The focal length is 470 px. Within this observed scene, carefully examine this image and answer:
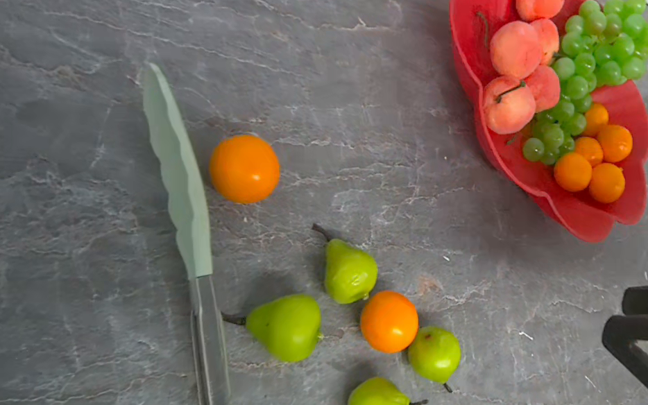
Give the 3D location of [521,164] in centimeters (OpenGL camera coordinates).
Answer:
(16.8, 3.0, -37.0)

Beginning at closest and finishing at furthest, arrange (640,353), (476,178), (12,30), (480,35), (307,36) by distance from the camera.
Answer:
(640,353), (12,30), (307,36), (476,178), (480,35)

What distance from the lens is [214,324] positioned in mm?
224

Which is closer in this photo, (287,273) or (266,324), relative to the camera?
(266,324)

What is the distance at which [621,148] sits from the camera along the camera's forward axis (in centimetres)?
37.2

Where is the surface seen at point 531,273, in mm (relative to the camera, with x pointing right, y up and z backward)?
(167, -54, -349)

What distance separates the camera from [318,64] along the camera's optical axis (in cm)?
30.9

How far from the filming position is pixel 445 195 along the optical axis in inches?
12.95

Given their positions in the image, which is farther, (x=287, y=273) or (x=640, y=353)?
(x=287, y=273)

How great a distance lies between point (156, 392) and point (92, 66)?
0.144 m

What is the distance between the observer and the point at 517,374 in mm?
318

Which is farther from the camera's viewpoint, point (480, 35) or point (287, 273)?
point (480, 35)

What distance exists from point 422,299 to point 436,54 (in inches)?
7.14

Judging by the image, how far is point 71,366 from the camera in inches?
8.65

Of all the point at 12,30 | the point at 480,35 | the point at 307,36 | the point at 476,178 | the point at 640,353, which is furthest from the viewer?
the point at 480,35

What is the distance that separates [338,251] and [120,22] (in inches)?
5.93

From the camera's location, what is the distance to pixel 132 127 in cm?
25.3

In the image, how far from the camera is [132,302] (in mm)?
234

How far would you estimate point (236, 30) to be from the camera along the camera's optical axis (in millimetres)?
291

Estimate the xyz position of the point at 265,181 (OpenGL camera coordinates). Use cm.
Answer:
(-2.6, 1.0, -24.7)

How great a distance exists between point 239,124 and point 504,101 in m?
0.191

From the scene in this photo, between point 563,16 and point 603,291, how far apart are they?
0.807 feet

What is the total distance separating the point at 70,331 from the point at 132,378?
0.030 m
